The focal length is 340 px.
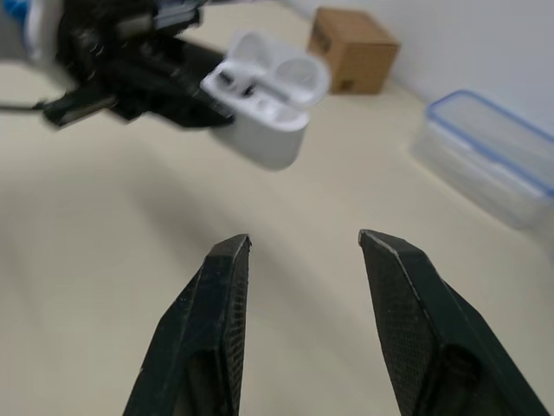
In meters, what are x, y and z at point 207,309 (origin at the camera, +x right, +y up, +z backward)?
(-0.014, -0.019, -0.064)

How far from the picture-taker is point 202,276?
0.233 feet

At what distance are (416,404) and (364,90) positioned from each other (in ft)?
1.82

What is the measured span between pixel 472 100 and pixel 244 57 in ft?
1.61

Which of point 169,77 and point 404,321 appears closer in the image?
point 404,321

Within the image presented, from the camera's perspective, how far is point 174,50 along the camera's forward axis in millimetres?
183

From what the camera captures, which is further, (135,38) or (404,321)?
(135,38)

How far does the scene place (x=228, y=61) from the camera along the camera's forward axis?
0.611 feet

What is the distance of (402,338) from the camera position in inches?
2.76

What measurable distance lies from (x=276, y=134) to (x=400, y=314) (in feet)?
0.39

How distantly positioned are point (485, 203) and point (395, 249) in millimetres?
446

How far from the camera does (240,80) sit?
7.18 inches

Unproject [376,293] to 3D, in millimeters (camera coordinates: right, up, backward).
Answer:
(26, -22, -88)

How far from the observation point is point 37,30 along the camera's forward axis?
155 millimetres

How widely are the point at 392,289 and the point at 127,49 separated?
0.17m

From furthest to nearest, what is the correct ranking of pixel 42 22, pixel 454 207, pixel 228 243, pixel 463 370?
pixel 454 207, pixel 42 22, pixel 228 243, pixel 463 370

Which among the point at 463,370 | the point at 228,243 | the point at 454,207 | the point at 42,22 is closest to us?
the point at 463,370

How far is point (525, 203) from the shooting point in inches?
16.18

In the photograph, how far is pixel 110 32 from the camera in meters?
0.16

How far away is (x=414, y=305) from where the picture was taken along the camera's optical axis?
6.4cm

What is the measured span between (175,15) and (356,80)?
16.93 inches

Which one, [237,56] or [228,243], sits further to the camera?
[237,56]

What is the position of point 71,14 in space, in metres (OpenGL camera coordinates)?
(-0.097, 0.090, -0.155)
